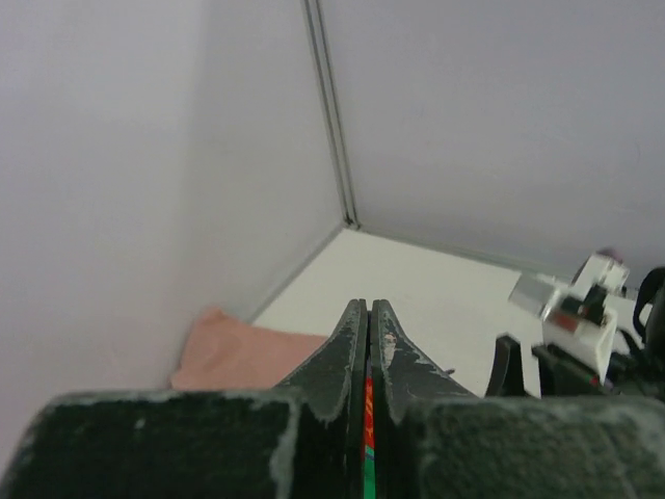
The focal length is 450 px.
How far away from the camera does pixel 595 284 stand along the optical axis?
0.26 metres

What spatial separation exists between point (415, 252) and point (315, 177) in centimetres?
28.4

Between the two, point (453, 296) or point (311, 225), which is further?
point (311, 225)

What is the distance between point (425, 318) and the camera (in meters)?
0.83

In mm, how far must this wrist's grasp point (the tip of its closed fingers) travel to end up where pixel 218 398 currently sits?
115

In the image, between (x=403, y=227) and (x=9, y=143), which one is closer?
(x=9, y=143)

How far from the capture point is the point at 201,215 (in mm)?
799

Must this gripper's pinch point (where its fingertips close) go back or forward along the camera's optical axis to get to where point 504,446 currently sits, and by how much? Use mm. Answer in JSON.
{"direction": "back", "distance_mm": 119}

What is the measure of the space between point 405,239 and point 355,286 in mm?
237

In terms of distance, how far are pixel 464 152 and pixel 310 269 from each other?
1.373 feet

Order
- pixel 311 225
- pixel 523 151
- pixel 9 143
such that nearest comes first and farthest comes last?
1. pixel 9 143
2. pixel 523 151
3. pixel 311 225

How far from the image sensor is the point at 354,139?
103.3cm

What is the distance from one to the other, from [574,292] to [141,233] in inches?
24.72

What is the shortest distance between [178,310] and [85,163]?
0.29 metres

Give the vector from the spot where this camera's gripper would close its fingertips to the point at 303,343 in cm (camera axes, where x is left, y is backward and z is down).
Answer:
(6.4, -69.7, 15.6)

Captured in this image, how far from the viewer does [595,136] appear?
727 mm

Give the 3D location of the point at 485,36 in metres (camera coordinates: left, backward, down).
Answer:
(-0.261, -0.740, -0.362)

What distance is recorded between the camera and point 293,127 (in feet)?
3.08

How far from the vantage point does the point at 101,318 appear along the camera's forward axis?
690mm

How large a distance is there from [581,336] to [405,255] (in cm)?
72.2

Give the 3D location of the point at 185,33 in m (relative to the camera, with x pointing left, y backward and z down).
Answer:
(0.218, -0.693, -0.323)

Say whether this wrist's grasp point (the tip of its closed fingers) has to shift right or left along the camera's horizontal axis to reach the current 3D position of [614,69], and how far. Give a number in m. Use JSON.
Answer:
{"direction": "right", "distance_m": 0.427}

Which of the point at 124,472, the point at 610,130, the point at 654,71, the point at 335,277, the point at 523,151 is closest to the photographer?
the point at 124,472

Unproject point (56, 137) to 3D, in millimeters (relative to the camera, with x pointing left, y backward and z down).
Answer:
(339, -587, -138)

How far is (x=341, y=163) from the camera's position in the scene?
3.545 ft

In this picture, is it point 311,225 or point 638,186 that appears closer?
point 638,186

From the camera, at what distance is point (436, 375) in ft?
0.27
